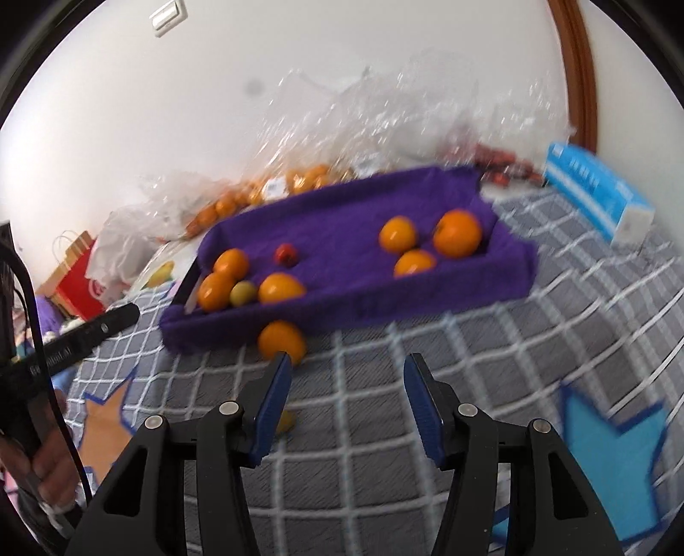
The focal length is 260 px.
How much more remote from the camera is the small yellow-green fruit at pixel (243, 292) than the shallow tray at pixel (350, 295)?
a) 4 centimeters
b) 6 centimeters
b)
What distance separates the small red fruit at pixel (285, 255) from the camera?
a) 26 centimeters
b) 5 centimeters
c) 3 centimeters
d) 12 centimeters
a)
Tell which is farther away: the surface at (205, 340) or the surface at (279, 205).
a) the surface at (205, 340)
b) the surface at (279, 205)
b)
Depth of the surface at (220, 382) from the viewer?
a) 10 centimeters
b) 19 centimeters
b)
Which of the surface at (215, 310) or the surface at (341, 230) is the shorter distance from the camera?
a) the surface at (215, 310)
b) the surface at (341, 230)
a)
Given the surface at (497, 305) and the surface at (299, 224), return the one closer to the camera.
a) the surface at (497, 305)
b) the surface at (299, 224)
a)
